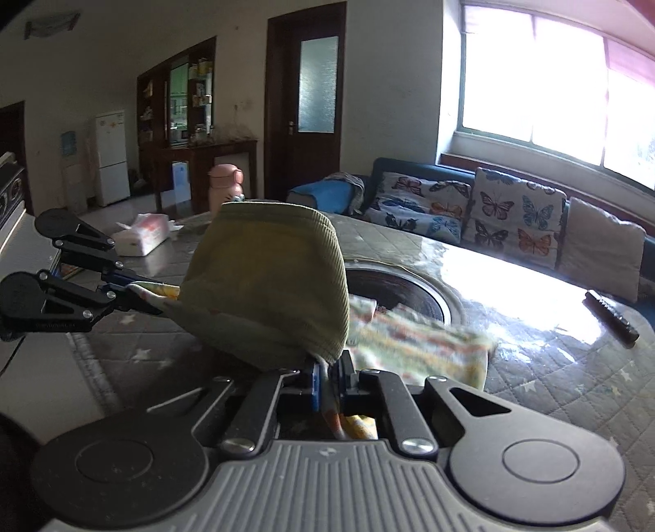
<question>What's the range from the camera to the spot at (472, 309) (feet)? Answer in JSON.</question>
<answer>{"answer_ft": 1.4}</answer>
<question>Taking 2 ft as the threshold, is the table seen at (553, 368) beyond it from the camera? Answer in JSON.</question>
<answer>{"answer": false}</answer>
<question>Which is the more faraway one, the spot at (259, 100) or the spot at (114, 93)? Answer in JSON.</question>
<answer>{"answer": "spot at (114, 93)"}</answer>
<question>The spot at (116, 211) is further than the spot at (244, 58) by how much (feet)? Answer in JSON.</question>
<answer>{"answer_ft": 3.3}</answer>
